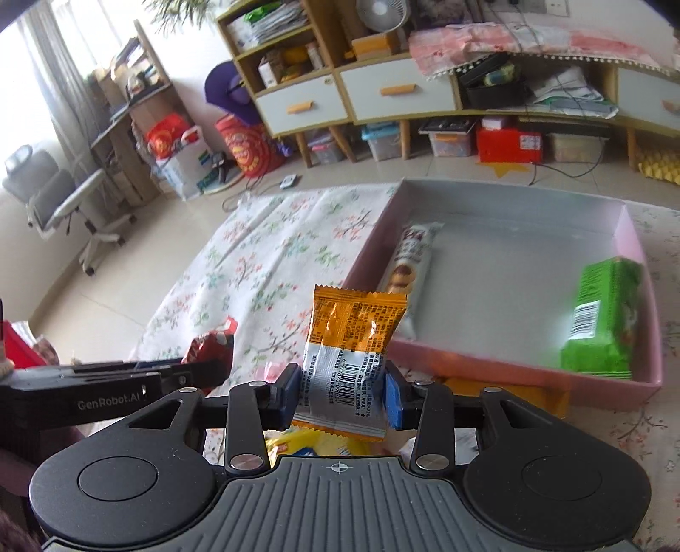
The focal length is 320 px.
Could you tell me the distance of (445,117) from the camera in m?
0.93

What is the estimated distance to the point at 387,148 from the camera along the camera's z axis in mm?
1124

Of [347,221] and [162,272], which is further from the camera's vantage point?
[162,272]

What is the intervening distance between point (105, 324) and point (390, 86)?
4.926ft

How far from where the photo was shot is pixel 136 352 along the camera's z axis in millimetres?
369

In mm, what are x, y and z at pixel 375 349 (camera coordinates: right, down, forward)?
(14, 22, 123)

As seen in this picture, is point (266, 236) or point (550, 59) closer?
point (266, 236)

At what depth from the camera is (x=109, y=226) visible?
1.79 meters

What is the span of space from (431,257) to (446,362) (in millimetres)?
134

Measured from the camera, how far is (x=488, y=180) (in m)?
0.89

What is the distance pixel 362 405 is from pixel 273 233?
0.35 meters

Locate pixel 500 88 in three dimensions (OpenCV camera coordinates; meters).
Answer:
(0.475, -0.609, 0.708)

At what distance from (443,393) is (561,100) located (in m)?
1.03

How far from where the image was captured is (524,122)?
775 millimetres

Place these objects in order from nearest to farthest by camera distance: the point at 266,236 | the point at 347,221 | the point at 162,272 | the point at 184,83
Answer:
the point at 347,221
the point at 266,236
the point at 162,272
the point at 184,83

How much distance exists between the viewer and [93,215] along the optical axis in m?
1.80

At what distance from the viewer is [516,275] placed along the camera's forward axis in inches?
10.22

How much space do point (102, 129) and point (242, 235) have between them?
2.43 meters

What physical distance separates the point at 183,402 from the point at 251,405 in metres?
0.02

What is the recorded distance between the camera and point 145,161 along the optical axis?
5.524 ft

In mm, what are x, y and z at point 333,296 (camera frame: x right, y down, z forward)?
(-3, 2, 136)

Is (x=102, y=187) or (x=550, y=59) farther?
(x=102, y=187)

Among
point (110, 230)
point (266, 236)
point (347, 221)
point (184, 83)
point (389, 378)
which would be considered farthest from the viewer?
point (110, 230)
